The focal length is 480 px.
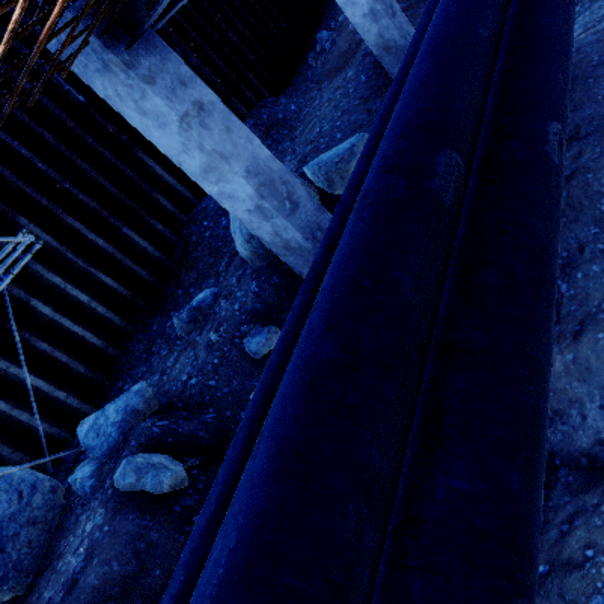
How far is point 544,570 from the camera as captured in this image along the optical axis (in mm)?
3277

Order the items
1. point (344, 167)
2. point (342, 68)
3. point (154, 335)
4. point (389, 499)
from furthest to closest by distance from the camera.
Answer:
point (342, 68) → point (154, 335) → point (344, 167) → point (389, 499)

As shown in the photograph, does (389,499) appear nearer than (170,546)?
Yes

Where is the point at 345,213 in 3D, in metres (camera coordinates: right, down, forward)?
(0.44, -0.88, 4.68)

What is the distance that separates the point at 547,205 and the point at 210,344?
196 inches

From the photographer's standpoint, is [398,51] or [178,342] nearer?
[178,342]

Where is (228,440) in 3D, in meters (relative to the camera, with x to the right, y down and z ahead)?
(-0.88, 1.69, 6.03)

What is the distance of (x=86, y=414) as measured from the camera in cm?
807

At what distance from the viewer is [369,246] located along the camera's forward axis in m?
2.58

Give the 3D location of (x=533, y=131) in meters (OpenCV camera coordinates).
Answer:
(1.73, -1.27, 3.43)

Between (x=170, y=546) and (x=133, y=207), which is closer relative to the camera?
(x=170, y=546)

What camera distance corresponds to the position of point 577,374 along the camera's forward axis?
4.25m

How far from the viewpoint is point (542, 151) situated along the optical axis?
3328mm

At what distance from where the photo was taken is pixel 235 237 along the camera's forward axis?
296 inches

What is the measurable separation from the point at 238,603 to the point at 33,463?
5.25 meters

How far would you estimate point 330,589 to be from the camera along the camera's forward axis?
174cm

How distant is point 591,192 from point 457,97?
2.65m

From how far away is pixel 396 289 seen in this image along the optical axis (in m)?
2.41

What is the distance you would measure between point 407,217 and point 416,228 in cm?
8

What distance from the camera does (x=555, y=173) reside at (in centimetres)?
327

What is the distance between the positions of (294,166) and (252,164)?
374 cm

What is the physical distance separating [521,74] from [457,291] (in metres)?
2.33

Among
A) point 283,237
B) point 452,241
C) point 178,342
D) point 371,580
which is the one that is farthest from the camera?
point 178,342
